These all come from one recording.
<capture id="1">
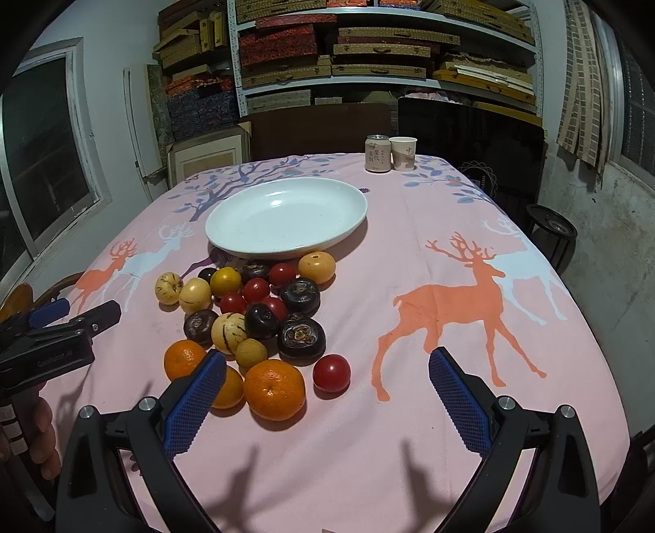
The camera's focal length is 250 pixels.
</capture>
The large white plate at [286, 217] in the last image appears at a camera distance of 0.41 m.
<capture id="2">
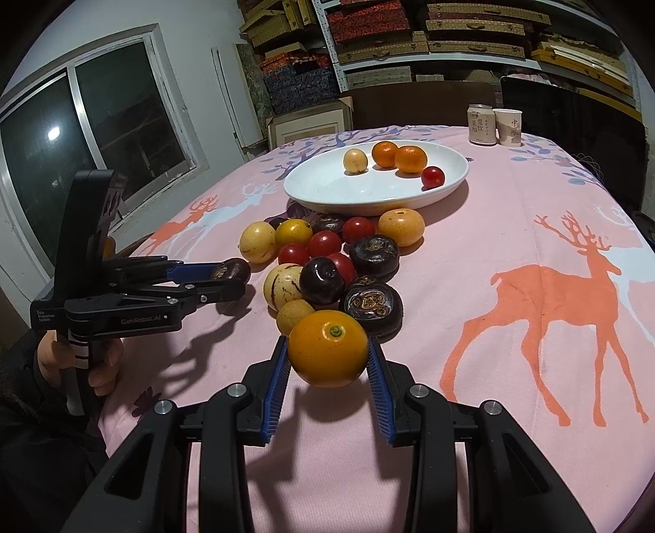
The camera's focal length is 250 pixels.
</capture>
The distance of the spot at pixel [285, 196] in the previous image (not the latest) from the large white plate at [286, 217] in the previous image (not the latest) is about 0.08 m.
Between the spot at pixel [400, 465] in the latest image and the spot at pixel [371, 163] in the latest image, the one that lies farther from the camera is the spot at pixel [371, 163] in the latest image.
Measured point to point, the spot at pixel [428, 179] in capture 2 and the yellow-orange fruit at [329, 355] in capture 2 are 0.25 m apart.
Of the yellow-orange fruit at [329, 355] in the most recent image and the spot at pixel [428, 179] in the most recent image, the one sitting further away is the spot at pixel [428, 179] in the most recent image.
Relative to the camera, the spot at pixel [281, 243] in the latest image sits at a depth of 0.24 m.
